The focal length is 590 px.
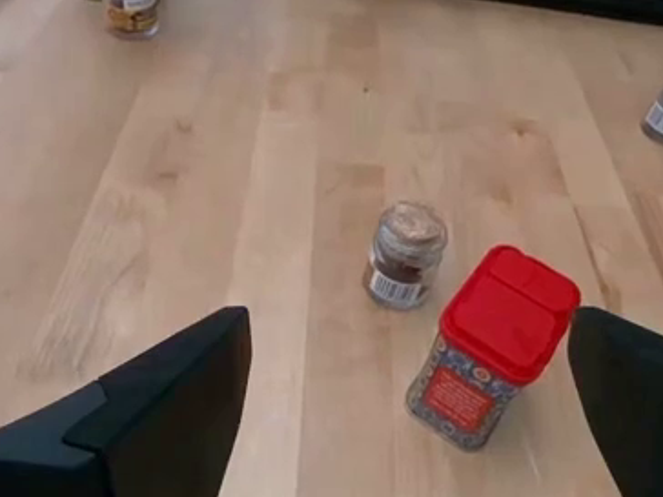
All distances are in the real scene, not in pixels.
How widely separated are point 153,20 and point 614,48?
1.464 ft

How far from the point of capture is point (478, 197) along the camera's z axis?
418mm

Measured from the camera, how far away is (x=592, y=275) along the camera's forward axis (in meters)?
0.38

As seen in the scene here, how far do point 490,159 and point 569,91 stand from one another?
0.456 ft

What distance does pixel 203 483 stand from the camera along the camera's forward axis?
0.278 ft

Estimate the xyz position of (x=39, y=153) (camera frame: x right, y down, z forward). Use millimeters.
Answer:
(-194, -63, 397)

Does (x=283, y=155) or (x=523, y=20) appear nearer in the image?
(x=283, y=155)

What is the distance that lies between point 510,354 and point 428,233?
0.09 meters

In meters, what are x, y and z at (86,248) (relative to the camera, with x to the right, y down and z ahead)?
(-0.144, 0.000, 0.352)

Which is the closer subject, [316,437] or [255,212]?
[316,437]

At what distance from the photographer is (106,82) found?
0.45 m

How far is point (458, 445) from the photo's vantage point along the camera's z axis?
296mm

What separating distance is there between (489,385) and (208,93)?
1.045ft

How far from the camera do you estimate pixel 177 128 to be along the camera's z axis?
42.9cm

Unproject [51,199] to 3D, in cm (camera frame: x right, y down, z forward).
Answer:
(-17.4, -3.1, 37.2)

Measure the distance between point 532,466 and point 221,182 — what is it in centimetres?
25.6

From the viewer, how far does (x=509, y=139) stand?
0.47m

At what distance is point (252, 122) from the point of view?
44.2 cm

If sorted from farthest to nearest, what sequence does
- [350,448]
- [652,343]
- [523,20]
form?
[523,20] > [350,448] > [652,343]

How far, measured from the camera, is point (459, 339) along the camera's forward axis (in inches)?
9.70

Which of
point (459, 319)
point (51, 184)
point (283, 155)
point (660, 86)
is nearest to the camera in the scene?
point (459, 319)

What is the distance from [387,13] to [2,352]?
1.468 feet

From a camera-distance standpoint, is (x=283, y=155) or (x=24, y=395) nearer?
(x=24, y=395)
